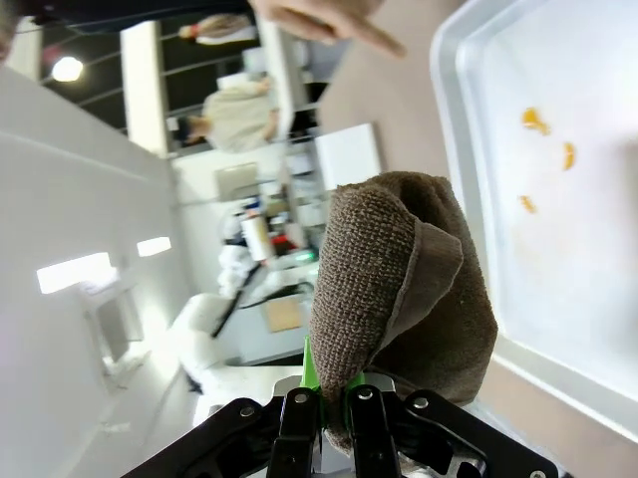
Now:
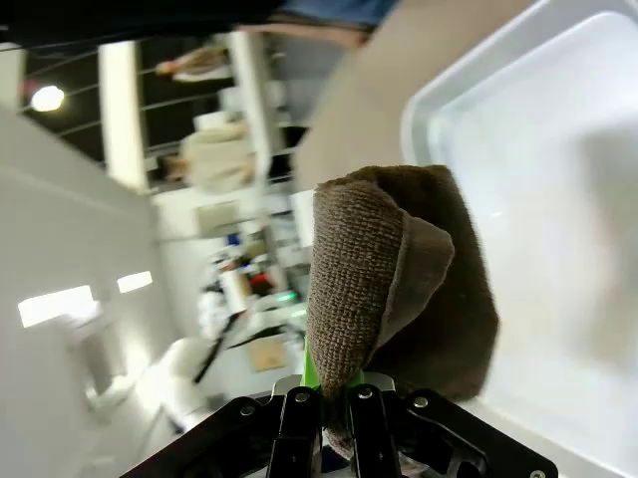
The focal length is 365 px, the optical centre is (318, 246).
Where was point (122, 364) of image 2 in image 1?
[138, 330]
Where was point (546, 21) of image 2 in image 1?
out of view
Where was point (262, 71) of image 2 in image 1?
[286, 31]
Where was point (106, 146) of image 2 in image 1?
[127, 113]
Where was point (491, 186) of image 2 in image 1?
[522, 109]
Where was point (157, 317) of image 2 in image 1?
[175, 282]
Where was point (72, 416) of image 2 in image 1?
[88, 380]
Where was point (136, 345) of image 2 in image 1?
[153, 309]
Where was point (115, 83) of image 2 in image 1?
[134, 51]
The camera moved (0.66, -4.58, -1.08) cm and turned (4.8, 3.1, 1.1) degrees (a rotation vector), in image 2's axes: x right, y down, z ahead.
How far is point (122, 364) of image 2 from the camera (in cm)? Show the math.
Same point in image 1: (138, 330)
Lens distortion: too large to triangulate
Depth by eye ~ 318.4 cm
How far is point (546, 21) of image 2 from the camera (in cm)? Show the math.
Same point in image 1: out of view, so can't triangulate
Depth by eye ~ 16.6 cm
